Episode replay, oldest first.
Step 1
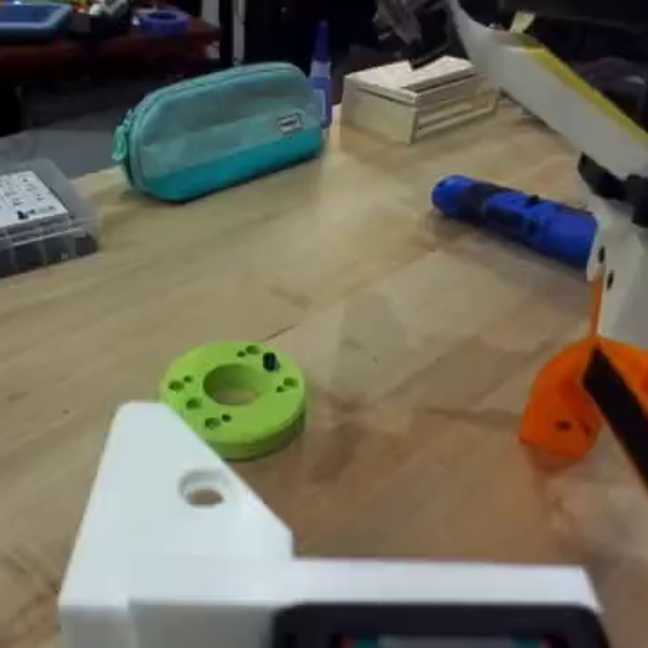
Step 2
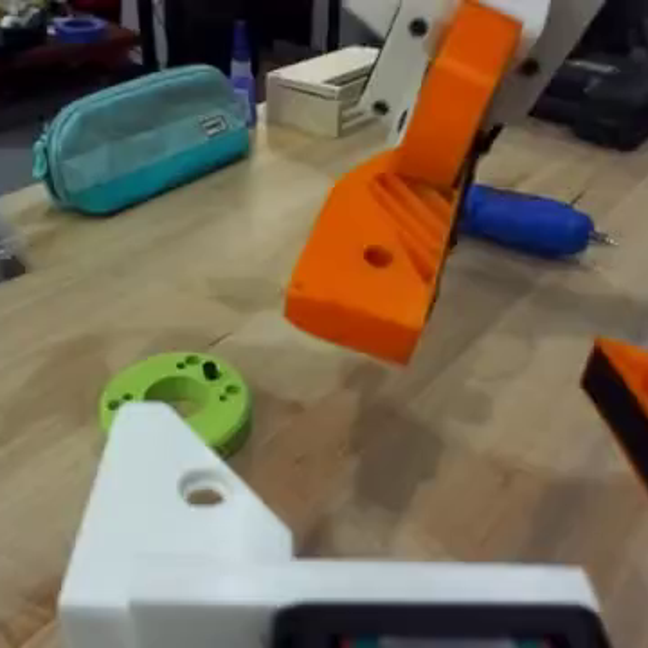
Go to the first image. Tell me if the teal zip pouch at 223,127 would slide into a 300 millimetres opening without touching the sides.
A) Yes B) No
A
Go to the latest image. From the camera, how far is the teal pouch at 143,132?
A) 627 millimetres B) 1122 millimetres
A
